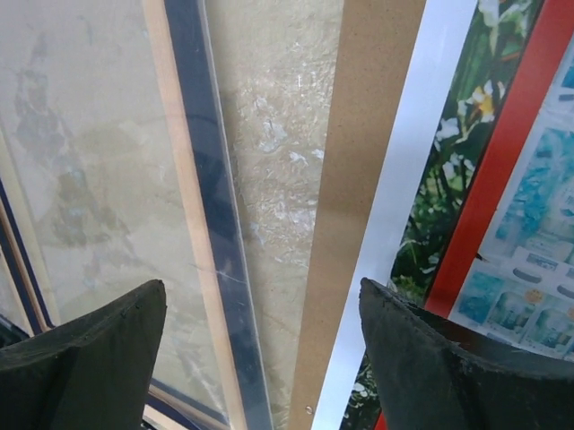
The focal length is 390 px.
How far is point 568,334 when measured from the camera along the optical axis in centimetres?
12.9

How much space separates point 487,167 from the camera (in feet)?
0.413

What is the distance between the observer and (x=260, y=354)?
225 millimetres

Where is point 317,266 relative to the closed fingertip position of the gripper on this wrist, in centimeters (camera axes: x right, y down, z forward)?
(2.4, -0.5, 3.1)

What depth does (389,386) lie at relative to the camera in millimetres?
110

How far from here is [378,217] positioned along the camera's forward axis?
152 millimetres

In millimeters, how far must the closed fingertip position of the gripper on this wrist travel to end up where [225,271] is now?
63

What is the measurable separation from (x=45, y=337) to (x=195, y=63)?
5.30 inches

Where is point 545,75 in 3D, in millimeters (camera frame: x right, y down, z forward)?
(71, -38, 111)

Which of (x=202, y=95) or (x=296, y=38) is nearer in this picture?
(x=296, y=38)

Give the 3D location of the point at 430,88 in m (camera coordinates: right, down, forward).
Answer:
(0.046, -0.041, 0.128)

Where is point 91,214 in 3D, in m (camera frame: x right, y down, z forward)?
(-0.149, 0.000, 0.289)

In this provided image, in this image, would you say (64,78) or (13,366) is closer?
(13,366)

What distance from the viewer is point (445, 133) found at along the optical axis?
0.129m

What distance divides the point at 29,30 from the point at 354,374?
30.0 cm

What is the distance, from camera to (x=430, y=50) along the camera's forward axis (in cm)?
12.4

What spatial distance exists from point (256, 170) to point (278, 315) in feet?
0.260

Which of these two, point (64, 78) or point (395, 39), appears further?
point (64, 78)

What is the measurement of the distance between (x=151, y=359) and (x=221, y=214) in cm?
8.8

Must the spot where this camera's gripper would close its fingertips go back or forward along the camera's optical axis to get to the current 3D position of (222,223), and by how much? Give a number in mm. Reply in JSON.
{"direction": "forward", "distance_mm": 51}

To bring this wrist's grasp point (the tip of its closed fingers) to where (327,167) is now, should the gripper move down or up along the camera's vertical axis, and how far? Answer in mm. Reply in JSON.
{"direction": "up", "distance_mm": 47}

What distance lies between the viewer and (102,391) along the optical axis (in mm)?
87

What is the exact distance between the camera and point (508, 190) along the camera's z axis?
0.125 m

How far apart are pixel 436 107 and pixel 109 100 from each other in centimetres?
18.9

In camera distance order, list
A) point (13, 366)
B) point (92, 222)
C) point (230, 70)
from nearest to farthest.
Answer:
1. point (13, 366)
2. point (230, 70)
3. point (92, 222)

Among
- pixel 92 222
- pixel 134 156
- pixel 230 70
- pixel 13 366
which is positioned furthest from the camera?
pixel 92 222

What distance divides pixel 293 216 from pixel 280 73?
0.206 ft
